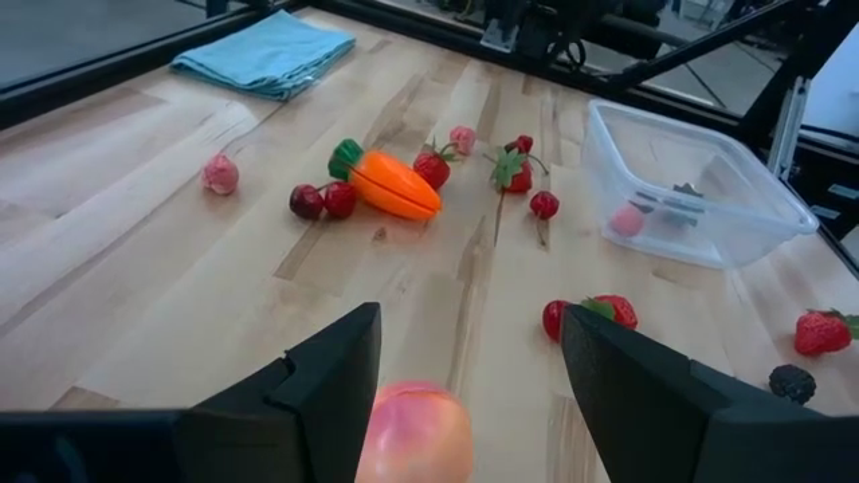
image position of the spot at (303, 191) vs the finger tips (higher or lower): Higher.
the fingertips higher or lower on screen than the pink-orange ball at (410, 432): Higher.
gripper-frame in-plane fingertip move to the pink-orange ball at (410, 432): Left: 2.0 centimeters; down: 8.3 centimeters.
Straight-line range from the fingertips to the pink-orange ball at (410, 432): 9.9 centimeters.
